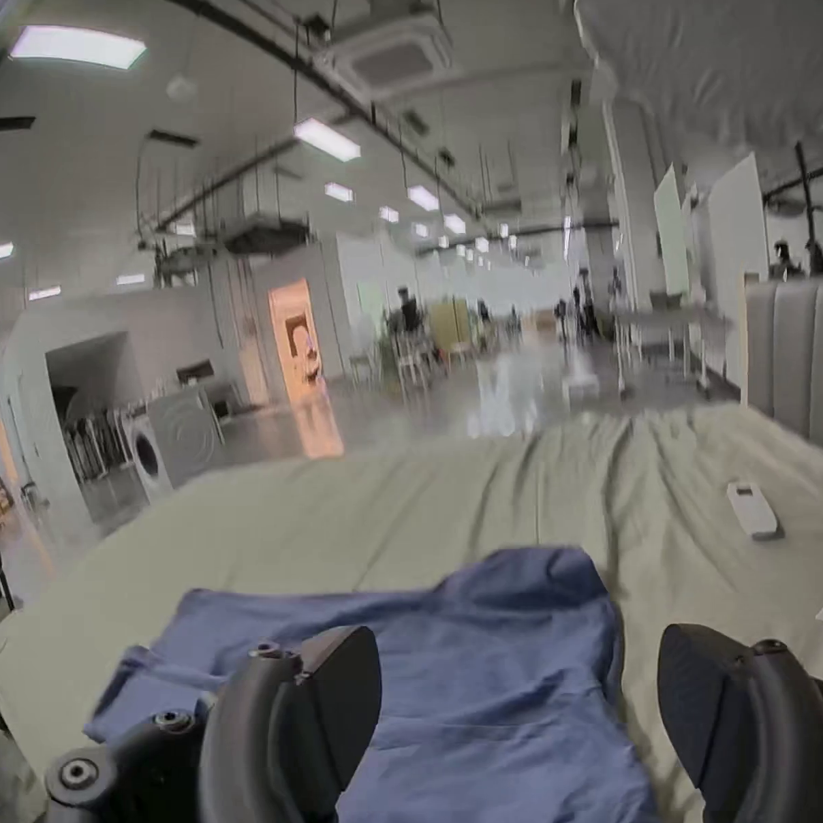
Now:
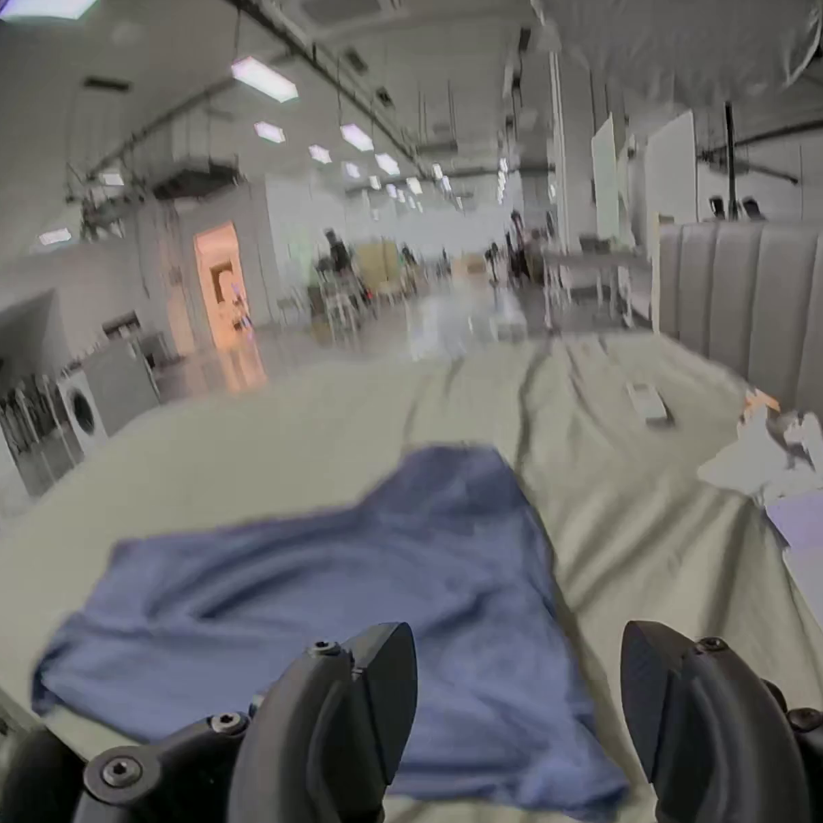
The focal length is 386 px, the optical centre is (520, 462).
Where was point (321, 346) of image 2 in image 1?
[393, 404]
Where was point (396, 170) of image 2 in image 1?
[463, 229]
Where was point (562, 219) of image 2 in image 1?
[629, 274]
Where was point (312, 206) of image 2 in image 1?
[383, 265]
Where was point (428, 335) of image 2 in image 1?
[500, 393]
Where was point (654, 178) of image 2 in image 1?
[720, 228]
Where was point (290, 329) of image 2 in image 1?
[362, 385]
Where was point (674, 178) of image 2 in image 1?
[740, 226]
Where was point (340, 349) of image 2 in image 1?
[412, 409]
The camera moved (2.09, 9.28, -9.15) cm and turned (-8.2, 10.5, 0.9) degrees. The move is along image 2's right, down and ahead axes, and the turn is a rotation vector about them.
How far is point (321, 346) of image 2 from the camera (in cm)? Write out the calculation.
In image 1: (393, 404)
Lens distortion: too large to triangulate
Depth ~ 417.2 cm
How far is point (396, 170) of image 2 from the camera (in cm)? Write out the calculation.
In image 1: (463, 229)
Lens distortion: too large to triangulate
Depth ~ 590.9 cm
